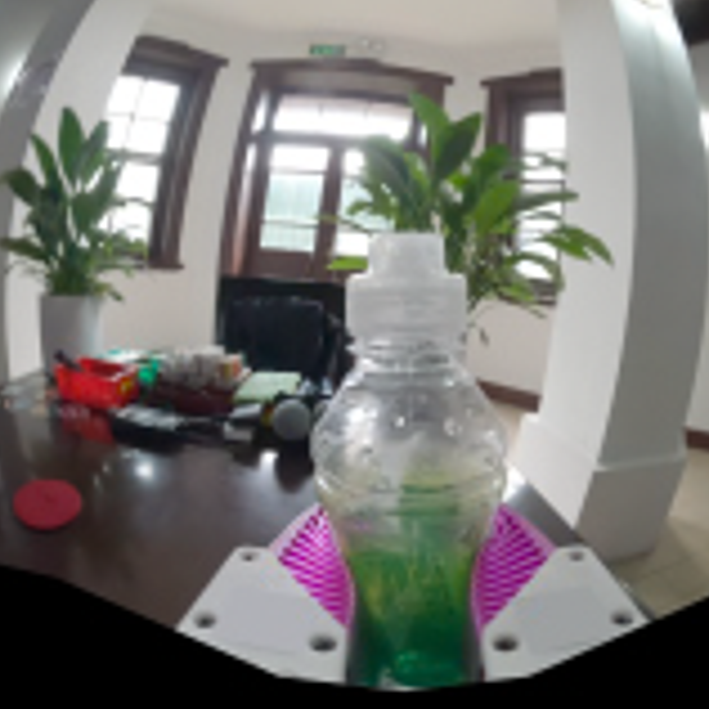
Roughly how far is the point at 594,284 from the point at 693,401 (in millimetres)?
2011

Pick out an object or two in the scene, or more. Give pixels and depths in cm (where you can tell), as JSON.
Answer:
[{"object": "clear plastic bottle", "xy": [410, 486]}, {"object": "red lid-like disc", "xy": [51, 504]}, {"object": "dark table", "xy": [150, 518], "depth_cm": 30.0}, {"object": "white pillar", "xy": [630, 262], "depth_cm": 89.7}, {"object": "white cap", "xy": [410, 280]}]

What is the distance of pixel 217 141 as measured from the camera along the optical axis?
3042mm

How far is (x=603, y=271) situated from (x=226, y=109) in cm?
343.0

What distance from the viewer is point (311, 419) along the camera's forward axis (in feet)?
1.631

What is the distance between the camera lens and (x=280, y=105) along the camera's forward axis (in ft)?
10.622

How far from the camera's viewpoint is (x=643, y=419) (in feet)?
3.250

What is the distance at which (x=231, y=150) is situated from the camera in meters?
3.065

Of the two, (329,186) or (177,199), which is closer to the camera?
(177,199)

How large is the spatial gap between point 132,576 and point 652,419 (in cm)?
137.2

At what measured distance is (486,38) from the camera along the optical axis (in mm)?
2464

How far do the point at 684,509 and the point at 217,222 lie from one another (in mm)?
3956

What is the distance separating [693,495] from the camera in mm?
1412

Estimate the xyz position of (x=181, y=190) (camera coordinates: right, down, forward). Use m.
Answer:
(-1.610, -1.433, 3.073)

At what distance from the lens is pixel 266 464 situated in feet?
1.466

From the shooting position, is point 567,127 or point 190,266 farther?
point 190,266

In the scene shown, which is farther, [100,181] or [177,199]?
[177,199]

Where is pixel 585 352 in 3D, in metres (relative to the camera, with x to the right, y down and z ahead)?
(0.752, 0.000, 1.128)
